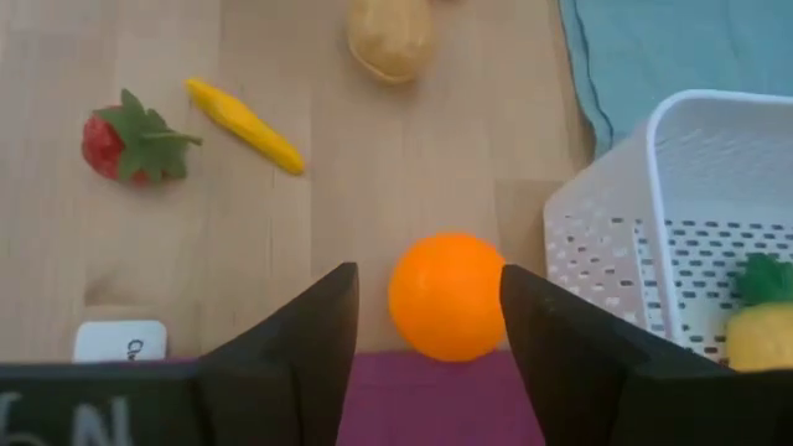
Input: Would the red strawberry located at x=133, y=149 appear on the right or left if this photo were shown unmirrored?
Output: Left.
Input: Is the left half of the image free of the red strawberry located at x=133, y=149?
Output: No.
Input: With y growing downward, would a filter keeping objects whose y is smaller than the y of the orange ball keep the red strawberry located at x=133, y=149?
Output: Yes.
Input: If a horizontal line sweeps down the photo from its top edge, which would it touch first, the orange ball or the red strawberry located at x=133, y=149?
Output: The red strawberry.
